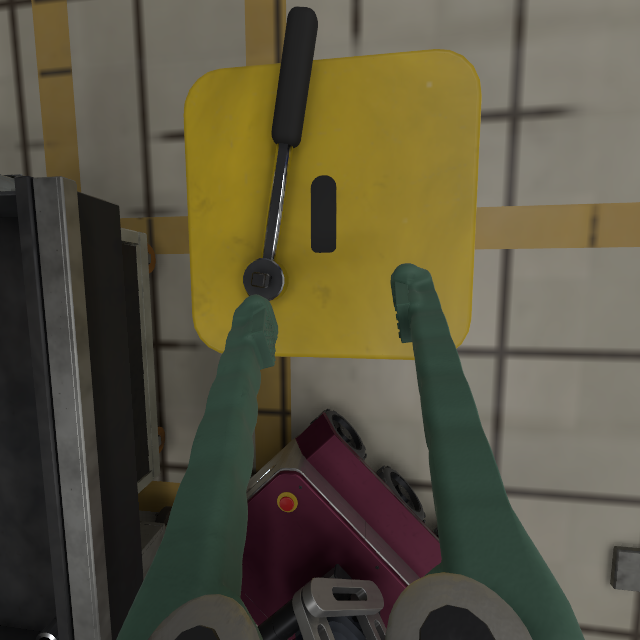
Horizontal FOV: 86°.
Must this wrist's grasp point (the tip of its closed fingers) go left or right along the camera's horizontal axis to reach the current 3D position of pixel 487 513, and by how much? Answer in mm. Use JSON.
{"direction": "right", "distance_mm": 21}

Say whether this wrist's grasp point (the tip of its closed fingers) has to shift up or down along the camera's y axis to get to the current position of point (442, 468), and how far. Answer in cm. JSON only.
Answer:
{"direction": "down", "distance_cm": 3.7}

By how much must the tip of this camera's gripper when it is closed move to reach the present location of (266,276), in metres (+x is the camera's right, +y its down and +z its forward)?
(-0.053, -0.030, 0.123)

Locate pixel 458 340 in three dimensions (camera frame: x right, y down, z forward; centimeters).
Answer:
(12.7, 1.9, 31.1)

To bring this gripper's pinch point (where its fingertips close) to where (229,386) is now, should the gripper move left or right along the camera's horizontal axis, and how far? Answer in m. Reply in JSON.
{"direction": "left", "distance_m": 0.035}

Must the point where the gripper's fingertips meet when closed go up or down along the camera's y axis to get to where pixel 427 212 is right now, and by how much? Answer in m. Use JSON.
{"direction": "up", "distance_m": 0.088}

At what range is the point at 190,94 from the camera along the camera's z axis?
319 millimetres

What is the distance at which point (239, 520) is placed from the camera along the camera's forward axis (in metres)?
0.075

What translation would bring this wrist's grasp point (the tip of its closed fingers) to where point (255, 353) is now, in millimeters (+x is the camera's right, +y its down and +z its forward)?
(-33, 22, -33)

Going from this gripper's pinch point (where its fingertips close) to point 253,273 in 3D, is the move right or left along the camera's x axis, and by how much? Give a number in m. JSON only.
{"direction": "left", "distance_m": 0.064}

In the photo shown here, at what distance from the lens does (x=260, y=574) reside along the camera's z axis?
0.799 m

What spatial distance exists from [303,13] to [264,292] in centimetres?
23.1

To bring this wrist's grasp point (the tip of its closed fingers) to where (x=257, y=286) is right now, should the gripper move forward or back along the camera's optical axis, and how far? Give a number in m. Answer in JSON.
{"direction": "forward", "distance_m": 0.123}

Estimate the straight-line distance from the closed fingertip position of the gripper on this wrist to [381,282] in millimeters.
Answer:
152

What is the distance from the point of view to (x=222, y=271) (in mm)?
334

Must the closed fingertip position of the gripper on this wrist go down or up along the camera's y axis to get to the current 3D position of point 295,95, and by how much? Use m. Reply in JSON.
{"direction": "up", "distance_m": 0.181}

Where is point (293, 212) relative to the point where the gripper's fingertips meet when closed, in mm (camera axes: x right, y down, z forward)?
(-31, -93, 145)

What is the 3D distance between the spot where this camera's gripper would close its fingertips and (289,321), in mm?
161
